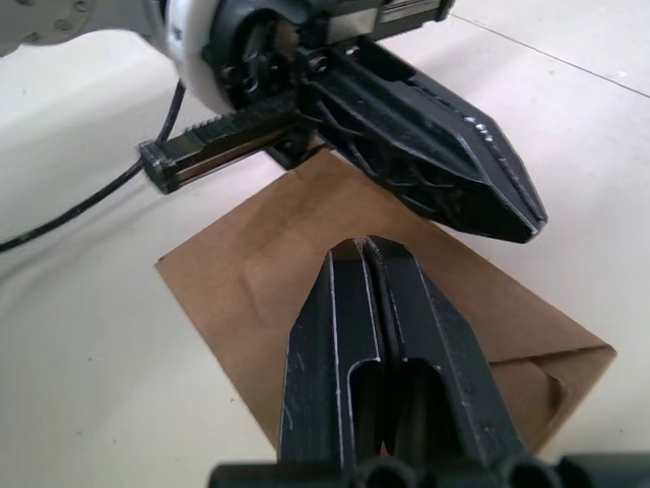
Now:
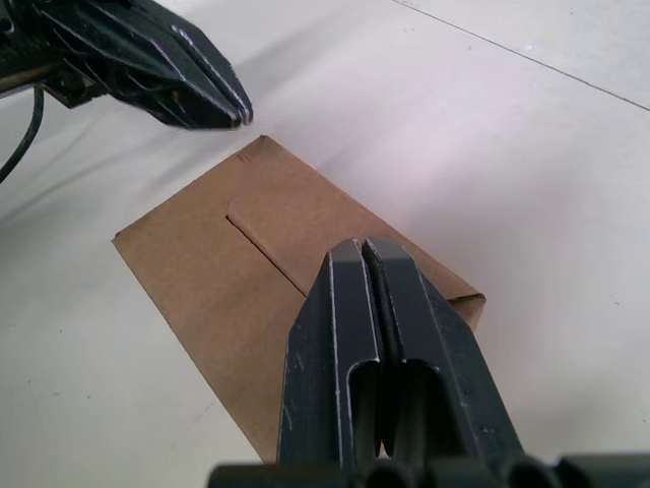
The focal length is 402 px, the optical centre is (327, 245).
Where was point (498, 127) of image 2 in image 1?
[591, 161]
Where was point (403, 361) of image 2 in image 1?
on the gripper
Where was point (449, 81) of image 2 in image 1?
[531, 108]
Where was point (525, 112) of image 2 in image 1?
[622, 145]
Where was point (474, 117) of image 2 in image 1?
[563, 148]
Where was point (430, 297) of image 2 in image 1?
on the gripper
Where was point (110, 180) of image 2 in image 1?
hidden
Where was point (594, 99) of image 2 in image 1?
out of view
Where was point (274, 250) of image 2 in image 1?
hidden
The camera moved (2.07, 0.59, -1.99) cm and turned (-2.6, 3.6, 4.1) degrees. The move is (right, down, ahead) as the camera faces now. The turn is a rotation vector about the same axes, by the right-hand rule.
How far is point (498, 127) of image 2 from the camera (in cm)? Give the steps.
In image 1: (591, 161)
Lens distortion: small
With the camera's turn undone = (591, 161) rotated by (2.6, -3.6, -4.1) degrees = (552, 128)
Parallax in x = 552 - 498 = 54 px
Pixels from centre = 552 - 327 = 225 px
Depth = (focal length * move right - pixels from centre * move ahead) / parallax = (402 * 2.07 - 225 * (-1.99)) / 54 = (832.14 - (-447.75)) / 54 = 1279.89 / 54 = 23.7 cm
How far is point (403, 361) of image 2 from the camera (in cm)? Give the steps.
In image 1: it moves with the camera, so can't triangulate
Depth by eye ≈ 6.0 cm
